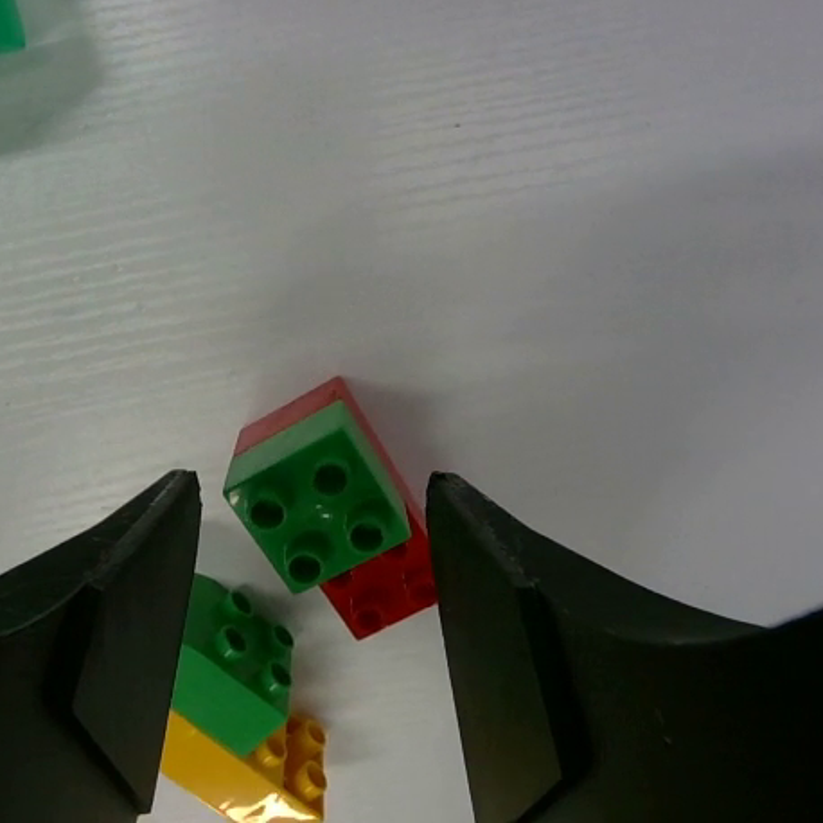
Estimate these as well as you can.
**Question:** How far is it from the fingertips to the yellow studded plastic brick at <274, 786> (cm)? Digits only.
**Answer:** 9.8

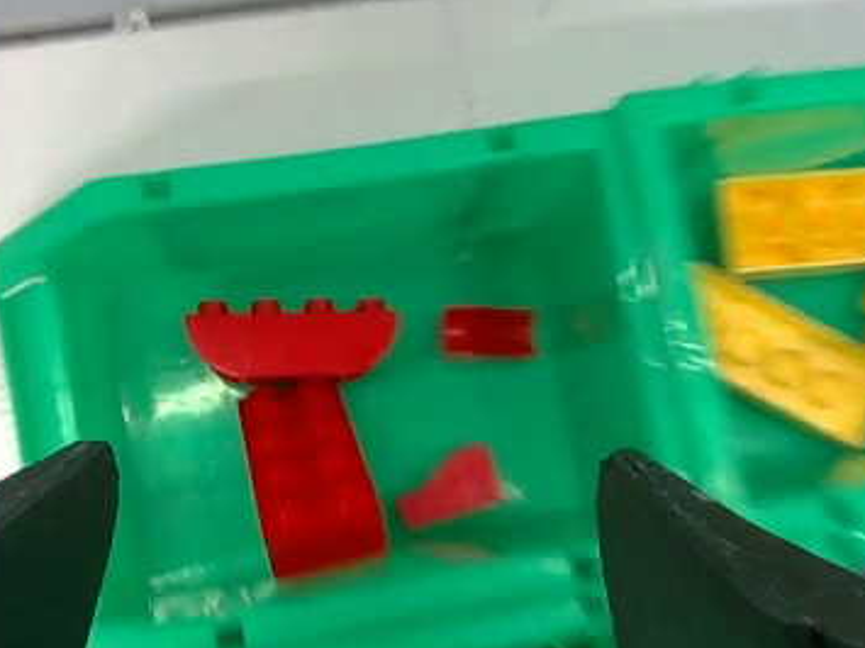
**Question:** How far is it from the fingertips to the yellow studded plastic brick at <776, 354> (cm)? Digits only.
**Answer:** 21.1

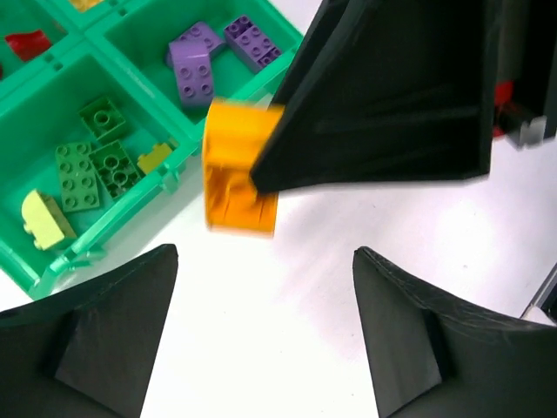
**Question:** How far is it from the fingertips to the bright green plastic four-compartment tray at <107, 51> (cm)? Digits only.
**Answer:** 21.6

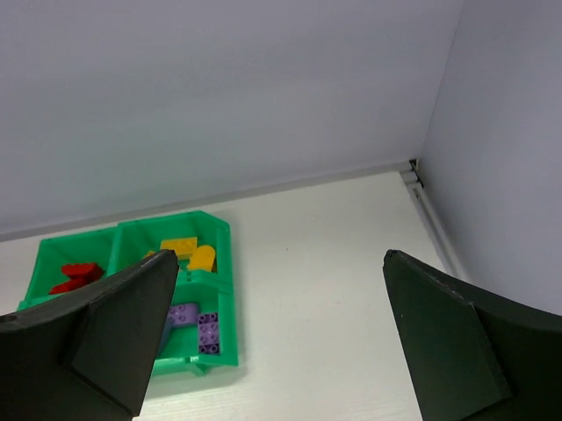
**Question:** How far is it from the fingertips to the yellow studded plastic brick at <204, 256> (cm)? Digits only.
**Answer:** 44.2

